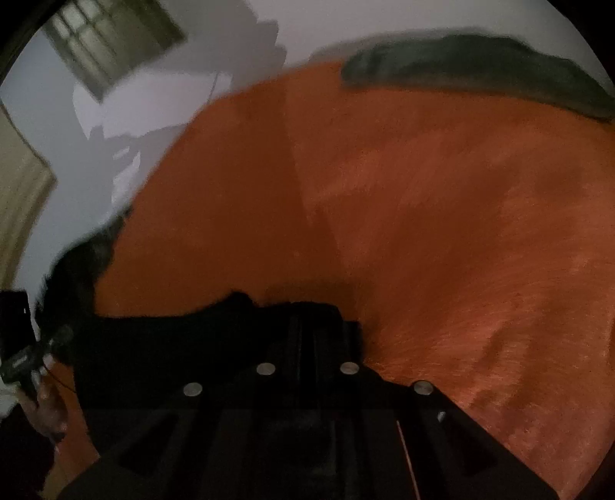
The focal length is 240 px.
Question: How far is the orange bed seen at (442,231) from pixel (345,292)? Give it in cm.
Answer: About 9.1 centimeters, straight-line.

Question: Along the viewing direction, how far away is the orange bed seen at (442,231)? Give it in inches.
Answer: Roughly 6.4 inches from the viewpoint.

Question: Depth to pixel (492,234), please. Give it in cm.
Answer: Around 14.1 centimeters.

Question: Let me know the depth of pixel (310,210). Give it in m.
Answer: Maybe 0.235 meters.

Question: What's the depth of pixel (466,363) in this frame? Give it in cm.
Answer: 11.5 centimeters, roughly.

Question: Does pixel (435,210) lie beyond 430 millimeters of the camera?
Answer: No

